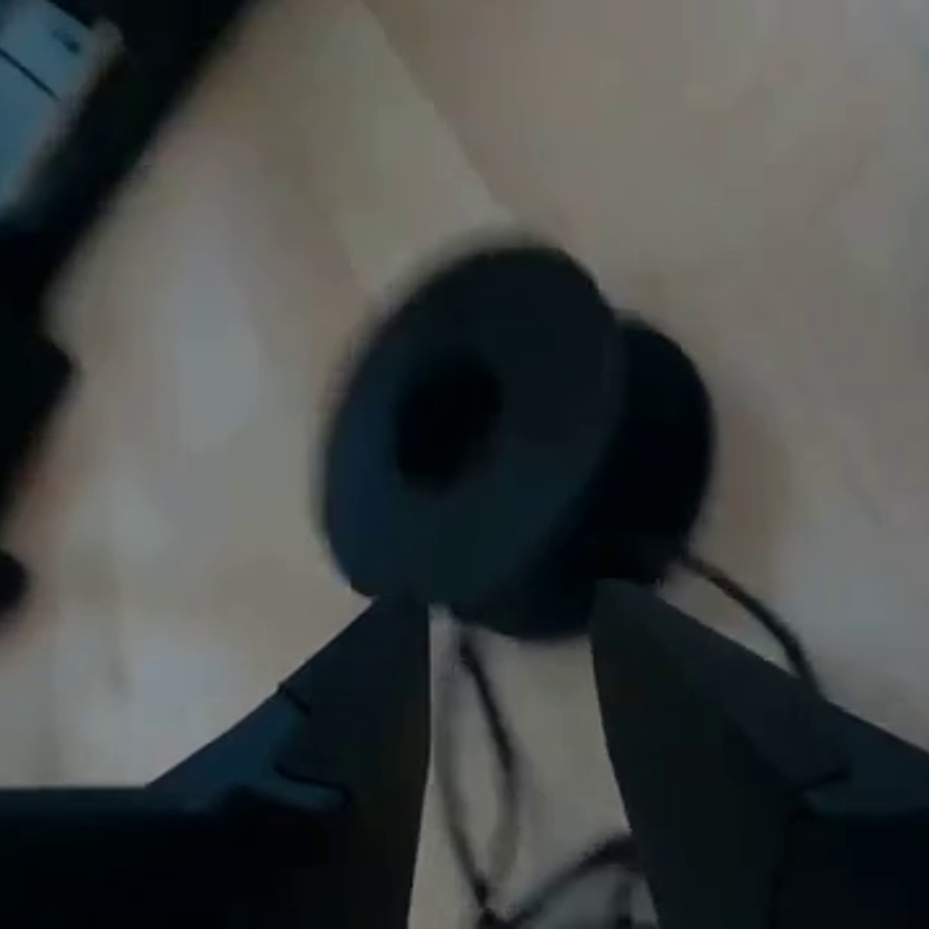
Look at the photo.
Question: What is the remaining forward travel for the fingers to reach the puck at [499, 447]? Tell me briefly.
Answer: About 3.0cm, forward only.

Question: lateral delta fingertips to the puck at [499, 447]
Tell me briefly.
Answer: Roughly 0.1cm left.

